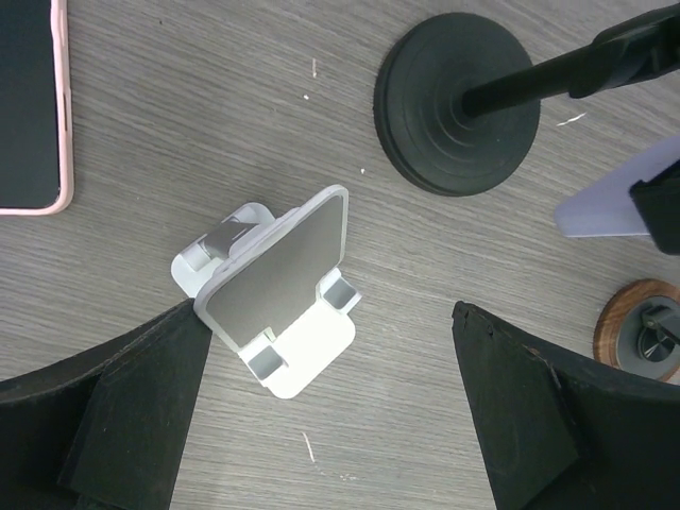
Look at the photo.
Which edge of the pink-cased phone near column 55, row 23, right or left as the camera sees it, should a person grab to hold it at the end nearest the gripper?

right

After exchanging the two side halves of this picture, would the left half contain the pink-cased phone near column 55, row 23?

no

